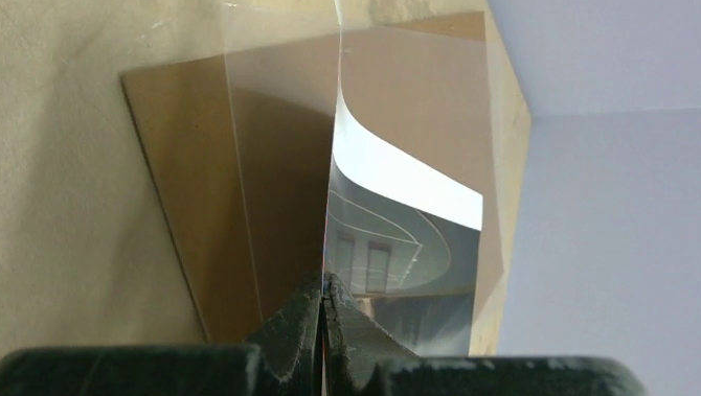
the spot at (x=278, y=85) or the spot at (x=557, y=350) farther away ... the spot at (x=557, y=350)
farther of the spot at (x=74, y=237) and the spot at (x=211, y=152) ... the spot at (x=211, y=152)
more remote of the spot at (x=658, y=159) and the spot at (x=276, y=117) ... the spot at (x=658, y=159)
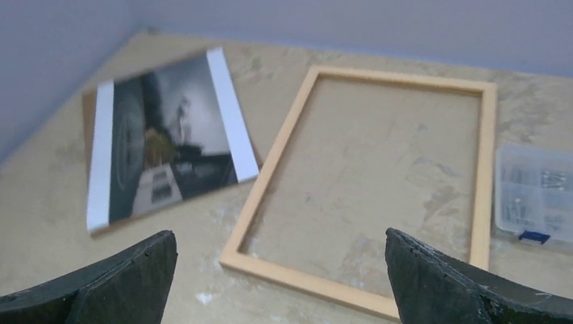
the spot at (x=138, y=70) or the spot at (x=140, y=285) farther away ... the spot at (x=138, y=70)
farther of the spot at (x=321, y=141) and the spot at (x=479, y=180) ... the spot at (x=321, y=141)
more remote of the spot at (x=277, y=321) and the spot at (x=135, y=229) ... the spot at (x=135, y=229)
